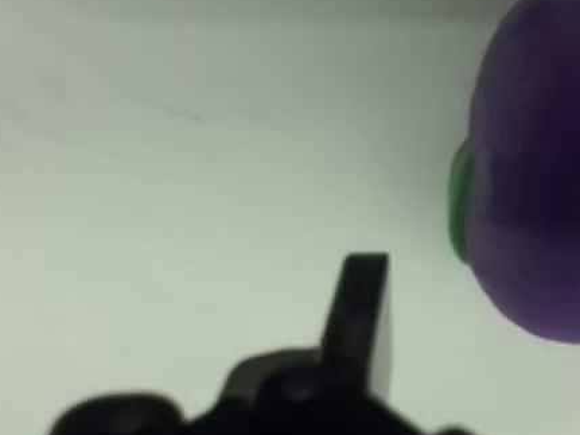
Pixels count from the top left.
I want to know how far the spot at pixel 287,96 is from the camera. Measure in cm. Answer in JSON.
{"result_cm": 26.1}
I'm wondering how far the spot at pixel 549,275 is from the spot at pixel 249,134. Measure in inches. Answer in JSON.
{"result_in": 4.1}
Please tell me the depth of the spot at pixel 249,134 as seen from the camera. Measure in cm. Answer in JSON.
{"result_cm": 26.6}
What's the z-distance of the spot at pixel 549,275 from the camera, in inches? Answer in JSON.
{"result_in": 7.3}
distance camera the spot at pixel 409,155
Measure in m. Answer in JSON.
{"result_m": 0.255}
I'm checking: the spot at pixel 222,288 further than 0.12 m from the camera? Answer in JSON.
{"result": true}
